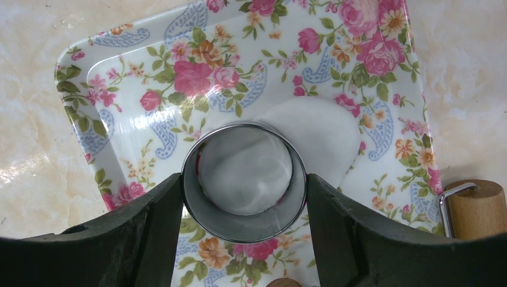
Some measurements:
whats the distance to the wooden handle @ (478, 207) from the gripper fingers 149 millimeters.
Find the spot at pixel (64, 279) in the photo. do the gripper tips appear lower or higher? Higher.
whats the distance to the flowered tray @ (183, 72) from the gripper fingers 81 millimeters.
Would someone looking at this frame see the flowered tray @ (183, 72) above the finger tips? Yes.
